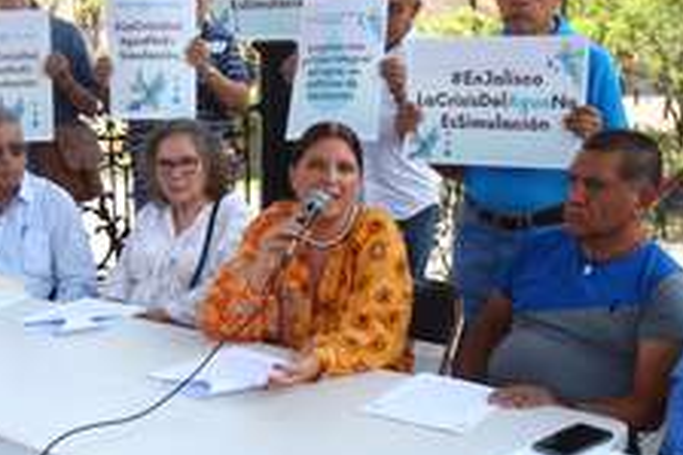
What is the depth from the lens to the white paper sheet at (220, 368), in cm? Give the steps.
Edge pixels: (151, 375), (287, 356)
Actual size parallel to the image plane ≈ 34.1 cm
Size in pixels = √((287 − 151)² + (375 − 356)²) = 137 px
Focal length ≈ 1060 px
Depth = focal length × actual size / size in pixels = 1060 × 34.1 / 137 = 263.8 cm
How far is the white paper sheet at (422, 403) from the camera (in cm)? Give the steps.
Edge pixels: (386, 390), (490, 413)
Actual size parallel to the image plane ≈ 24.8 cm
Size in pixels = √((490 − 386)² + (413 − 390)²) = 107 px
Depth = focal length × actual size / size in pixels = 1060 × 24.8 / 107 = 245.7 cm
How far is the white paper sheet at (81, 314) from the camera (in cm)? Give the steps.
Edge pixels: (23, 323), (141, 309)
Actual size parallel to the image plane ≈ 36.2 cm
Size in pixels = √((141 − 23)² + (323 − 309)²) = 119 px
Depth = focal length × actual size / size in pixels = 1060 × 36.2 / 119 = 322.5 cm
